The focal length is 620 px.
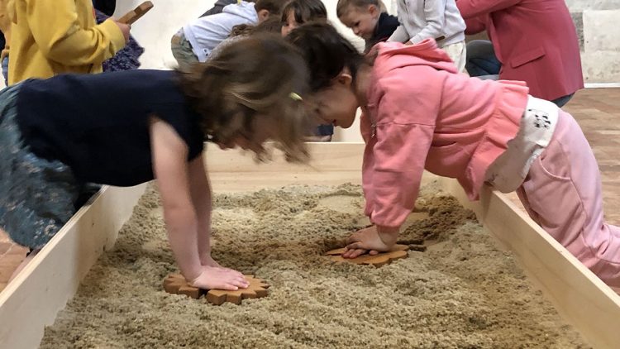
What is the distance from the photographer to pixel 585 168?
1.24 meters

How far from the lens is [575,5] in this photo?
436cm

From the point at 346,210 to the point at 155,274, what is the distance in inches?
22.7

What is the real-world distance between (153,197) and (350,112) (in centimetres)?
69

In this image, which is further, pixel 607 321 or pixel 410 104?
pixel 410 104

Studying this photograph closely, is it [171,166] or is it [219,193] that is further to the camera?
[219,193]

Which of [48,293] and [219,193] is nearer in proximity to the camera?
[48,293]

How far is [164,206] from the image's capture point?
1022 mm

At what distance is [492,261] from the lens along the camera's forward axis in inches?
45.9

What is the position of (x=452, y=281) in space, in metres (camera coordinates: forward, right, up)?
(1.10, 0.25, -0.19)

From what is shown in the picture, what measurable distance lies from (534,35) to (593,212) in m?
0.90

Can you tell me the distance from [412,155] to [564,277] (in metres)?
0.35

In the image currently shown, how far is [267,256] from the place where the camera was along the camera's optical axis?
4.21ft

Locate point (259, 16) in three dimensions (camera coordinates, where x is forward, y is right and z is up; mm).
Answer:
(2322, -189, 585)

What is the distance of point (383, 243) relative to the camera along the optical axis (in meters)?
1.27

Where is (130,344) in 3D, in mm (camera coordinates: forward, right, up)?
(897, -258, -244)

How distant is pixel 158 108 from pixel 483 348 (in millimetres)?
643

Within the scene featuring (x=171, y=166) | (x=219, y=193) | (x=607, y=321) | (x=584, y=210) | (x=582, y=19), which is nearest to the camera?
(x=607, y=321)

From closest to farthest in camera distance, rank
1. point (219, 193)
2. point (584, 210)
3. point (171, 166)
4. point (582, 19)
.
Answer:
point (171, 166) → point (584, 210) → point (219, 193) → point (582, 19)

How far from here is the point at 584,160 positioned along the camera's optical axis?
1.24 metres

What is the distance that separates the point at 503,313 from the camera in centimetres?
98

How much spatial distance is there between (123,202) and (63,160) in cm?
35

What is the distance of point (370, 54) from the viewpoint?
126 cm
